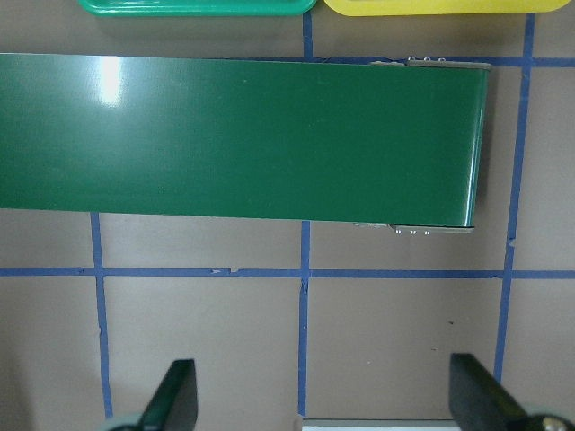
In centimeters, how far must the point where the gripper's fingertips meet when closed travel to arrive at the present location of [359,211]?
26.0

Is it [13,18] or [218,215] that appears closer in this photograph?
[218,215]

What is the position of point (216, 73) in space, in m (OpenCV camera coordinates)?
(-0.069, -0.134, 0.392)

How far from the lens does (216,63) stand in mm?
391

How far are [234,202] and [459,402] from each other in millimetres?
301

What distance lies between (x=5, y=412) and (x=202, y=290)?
0.310m

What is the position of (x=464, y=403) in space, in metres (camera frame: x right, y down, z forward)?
(0.056, 0.060, 0.134)

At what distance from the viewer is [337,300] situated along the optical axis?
19.62 inches

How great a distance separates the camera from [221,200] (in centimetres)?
40.8

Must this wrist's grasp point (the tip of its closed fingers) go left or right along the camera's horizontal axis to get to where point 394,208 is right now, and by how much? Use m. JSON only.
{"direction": "right", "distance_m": 0.091}

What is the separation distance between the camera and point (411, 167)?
1.318 ft

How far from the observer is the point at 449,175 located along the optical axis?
0.403 metres

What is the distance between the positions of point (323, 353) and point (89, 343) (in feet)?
0.946

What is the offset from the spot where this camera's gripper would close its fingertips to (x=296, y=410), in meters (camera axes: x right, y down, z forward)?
(-0.002, 0.187, 0.363)

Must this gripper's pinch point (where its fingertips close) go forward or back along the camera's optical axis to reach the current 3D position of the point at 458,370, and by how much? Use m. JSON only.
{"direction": "back", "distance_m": 0.023}

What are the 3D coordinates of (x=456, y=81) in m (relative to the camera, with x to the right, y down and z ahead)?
(0.156, -0.125, 0.389)

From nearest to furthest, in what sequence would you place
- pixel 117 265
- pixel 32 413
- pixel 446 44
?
pixel 446 44, pixel 117 265, pixel 32 413

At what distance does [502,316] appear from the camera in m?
0.499

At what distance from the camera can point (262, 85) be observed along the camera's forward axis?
39.3 cm

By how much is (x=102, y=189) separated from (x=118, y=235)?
9.7cm

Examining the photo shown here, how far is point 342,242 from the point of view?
0.487 m

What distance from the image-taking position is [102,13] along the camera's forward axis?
425 millimetres

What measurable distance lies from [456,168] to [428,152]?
32 mm

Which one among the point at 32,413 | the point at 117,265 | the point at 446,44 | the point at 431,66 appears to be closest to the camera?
the point at 431,66

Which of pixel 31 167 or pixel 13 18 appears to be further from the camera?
pixel 13 18

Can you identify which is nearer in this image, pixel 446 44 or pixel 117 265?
pixel 446 44

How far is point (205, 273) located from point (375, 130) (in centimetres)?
25.5
